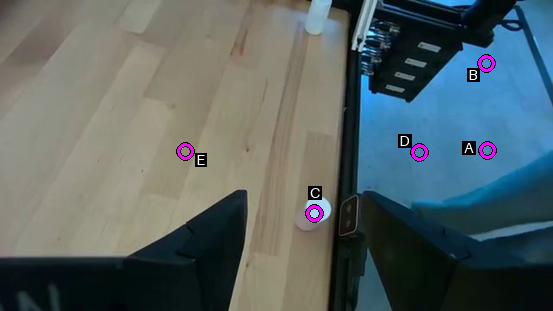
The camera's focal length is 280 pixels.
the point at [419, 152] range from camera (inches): 56.4
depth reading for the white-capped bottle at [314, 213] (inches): 11.3
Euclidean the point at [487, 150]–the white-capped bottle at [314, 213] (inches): 65.2
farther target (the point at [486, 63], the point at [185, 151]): point at [486, 63]
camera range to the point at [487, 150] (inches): 59.7
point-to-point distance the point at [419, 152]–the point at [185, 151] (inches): 53.8
